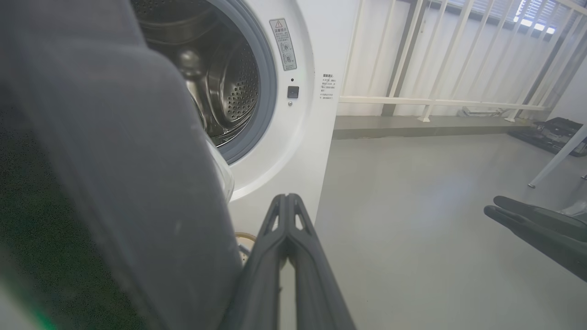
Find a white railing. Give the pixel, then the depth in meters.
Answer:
(435, 99), 1.473 meters

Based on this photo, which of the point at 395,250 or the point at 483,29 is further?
the point at 483,29

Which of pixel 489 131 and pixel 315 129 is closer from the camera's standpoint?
pixel 315 129

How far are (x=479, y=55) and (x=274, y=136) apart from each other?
1.61 metres

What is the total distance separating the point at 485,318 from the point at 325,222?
0.47 m

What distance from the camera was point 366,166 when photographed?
44.63 inches

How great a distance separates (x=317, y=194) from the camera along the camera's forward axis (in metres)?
0.56

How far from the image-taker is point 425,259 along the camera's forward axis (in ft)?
2.20

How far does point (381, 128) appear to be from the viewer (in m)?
1.45

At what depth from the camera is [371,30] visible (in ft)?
4.24

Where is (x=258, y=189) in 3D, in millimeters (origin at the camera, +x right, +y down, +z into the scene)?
(-76, 64, 505)

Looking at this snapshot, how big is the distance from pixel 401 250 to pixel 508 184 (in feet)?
2.79

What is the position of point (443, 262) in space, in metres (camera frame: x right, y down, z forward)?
(0.445, 0.304, 0.664)

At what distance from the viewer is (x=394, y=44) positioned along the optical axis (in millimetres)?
1362

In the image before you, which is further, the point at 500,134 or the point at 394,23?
the point at 500,134

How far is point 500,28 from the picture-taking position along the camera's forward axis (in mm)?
1299

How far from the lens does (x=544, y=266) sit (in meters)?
0.67

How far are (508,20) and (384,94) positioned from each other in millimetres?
817
